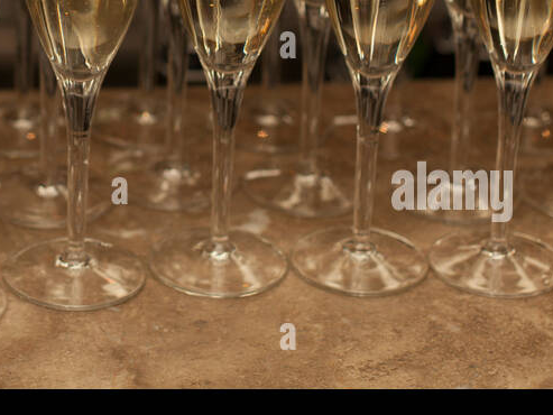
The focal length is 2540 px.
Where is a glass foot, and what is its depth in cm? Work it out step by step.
Pixel: (75, 275)
Edge pixels: (3, 274), (145, 276)
Span in the image = √((145 - 3)² + (276 - 274)²) = 142 px
True span ≈ 6.3 cm
Distance = focal length × true span / span in the image = 2540 × 6.3 / 142 = 112.7 cm
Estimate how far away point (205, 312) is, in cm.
109.6
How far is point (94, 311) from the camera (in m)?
1.098
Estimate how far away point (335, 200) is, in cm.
121.6
